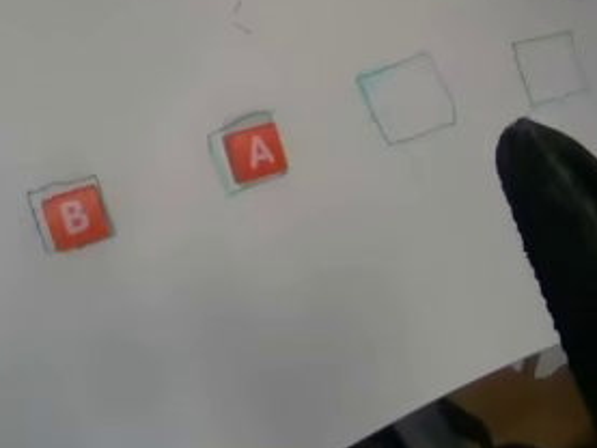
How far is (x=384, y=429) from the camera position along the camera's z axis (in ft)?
1.495

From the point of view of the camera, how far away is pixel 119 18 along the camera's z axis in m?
0.391

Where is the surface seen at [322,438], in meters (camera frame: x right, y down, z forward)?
(0.012, 0.127, 0.436)

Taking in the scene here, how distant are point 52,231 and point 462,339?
27.0 cm

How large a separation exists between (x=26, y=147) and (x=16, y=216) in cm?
3.9

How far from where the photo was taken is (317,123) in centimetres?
44.0

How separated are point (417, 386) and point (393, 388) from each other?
1.7 cm

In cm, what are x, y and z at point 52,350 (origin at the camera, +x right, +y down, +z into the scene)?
(-13.5, 7.0, 37.2)

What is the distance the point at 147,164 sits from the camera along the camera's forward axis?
1.299 feet

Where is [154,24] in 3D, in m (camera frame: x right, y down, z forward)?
(-0.085, -0.118, 0.399)

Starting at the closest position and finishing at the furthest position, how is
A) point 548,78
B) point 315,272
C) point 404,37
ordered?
point 315,272, point 404,37, point 548,78

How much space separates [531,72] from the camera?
50.7 cm

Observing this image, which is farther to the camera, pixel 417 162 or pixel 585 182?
pixel 417 162

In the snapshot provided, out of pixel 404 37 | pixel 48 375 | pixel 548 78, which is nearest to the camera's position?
pixel 48 375

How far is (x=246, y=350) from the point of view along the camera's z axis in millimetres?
418

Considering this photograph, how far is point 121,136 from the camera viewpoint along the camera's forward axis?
0.390m

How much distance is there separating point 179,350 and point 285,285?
0.075 metres

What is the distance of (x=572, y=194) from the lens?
0.113m

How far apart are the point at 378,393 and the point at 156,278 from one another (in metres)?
0.157

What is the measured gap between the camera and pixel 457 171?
1.576 feet

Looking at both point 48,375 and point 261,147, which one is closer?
point 48,375

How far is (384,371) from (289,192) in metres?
0.126

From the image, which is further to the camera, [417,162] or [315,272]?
[417,162]
